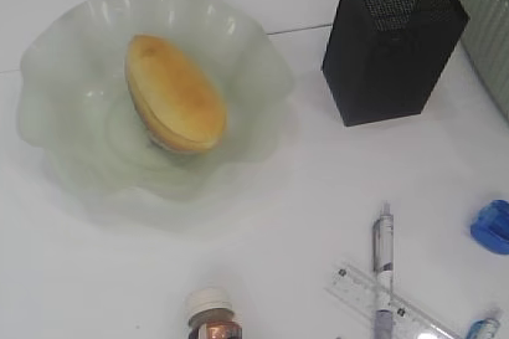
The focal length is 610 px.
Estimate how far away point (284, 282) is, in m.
0.46
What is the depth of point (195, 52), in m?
0.54
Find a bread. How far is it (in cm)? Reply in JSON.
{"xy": [181, 109], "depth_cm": 46.5}
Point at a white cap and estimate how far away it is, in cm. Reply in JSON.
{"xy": [211, 298], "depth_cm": 41.6}
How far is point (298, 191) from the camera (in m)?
0.50
